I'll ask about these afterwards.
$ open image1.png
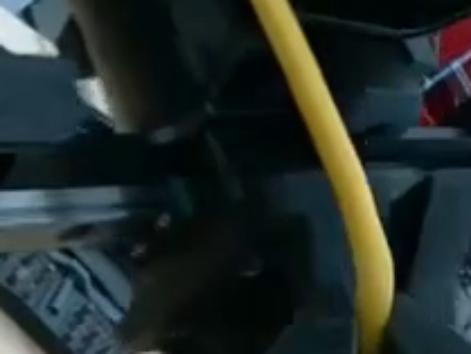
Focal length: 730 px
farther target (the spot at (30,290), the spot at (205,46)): the spot at (30,290)
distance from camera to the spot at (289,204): 12 cm
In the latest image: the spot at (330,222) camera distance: 12 cm
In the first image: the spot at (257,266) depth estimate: 12 cm
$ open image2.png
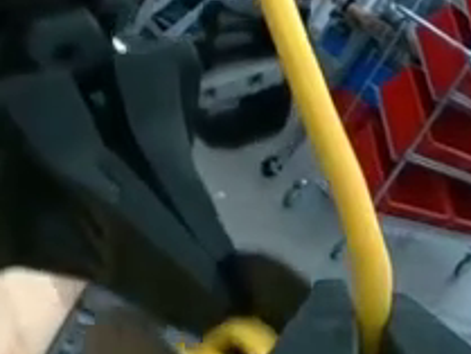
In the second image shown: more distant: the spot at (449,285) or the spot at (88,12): the spot at (449,285)
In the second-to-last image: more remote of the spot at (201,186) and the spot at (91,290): the spot at (91,290)
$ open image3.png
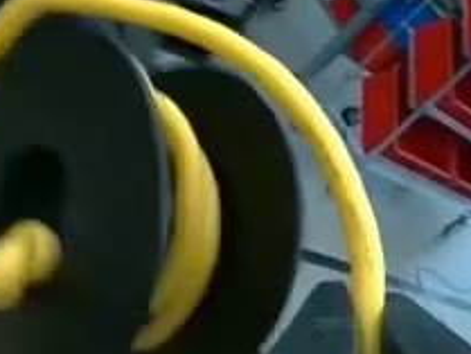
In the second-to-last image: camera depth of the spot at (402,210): 336 cm
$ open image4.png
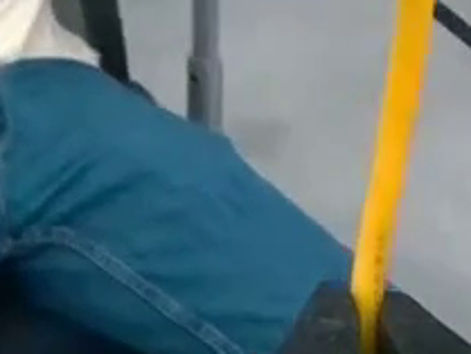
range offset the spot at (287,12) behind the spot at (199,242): 146 cm
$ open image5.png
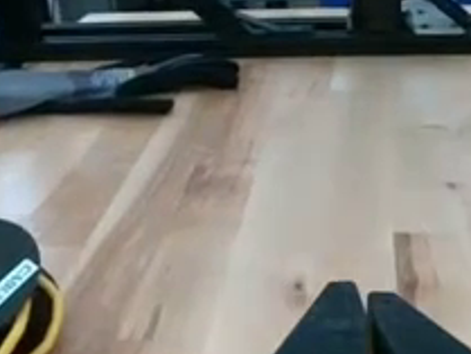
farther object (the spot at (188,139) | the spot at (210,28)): the spot at (210,28)
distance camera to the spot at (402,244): 40 cm
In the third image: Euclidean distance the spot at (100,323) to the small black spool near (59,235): 2 cm
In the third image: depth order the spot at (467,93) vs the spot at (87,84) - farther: the spot at (467,93)
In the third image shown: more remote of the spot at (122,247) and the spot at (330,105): the spot at (330,105)
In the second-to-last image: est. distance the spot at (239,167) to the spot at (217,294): 13 cm
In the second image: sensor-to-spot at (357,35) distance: 360 cm
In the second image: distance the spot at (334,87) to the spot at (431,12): 62 cm
